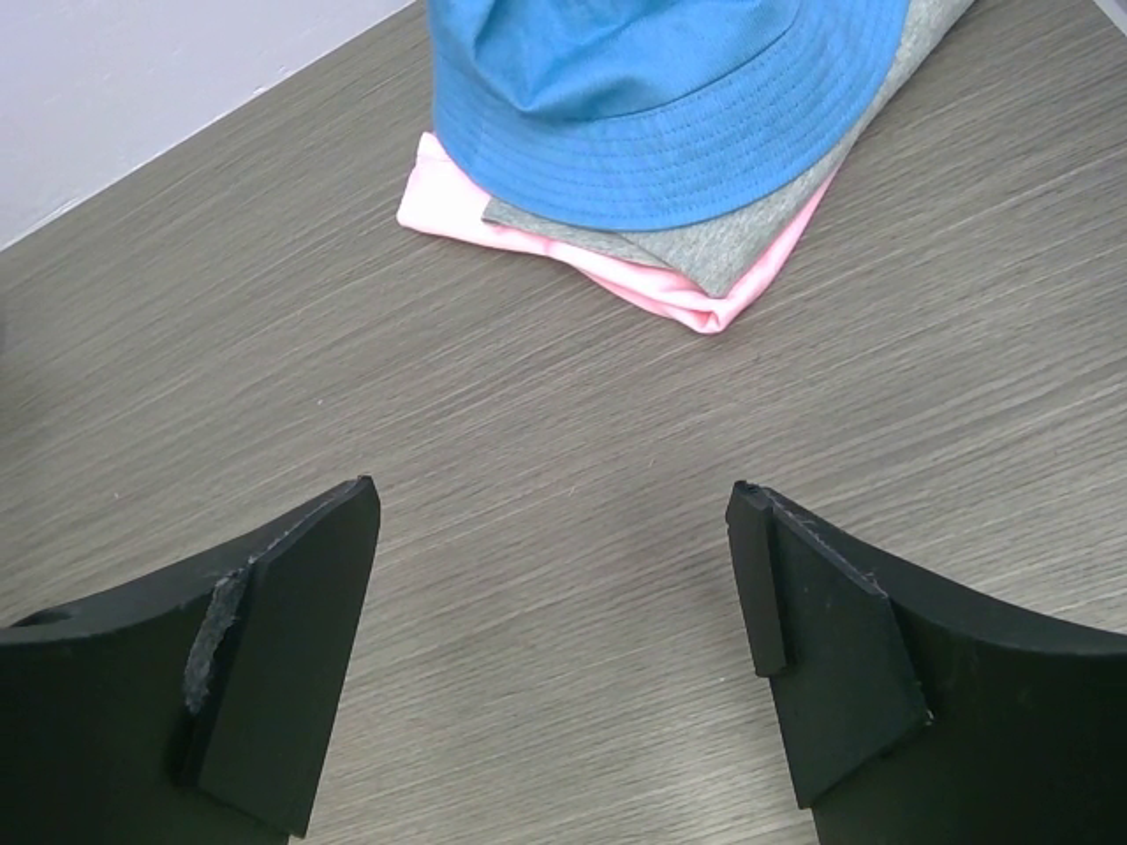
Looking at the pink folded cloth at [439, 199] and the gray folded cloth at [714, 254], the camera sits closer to the gray folded cloth.
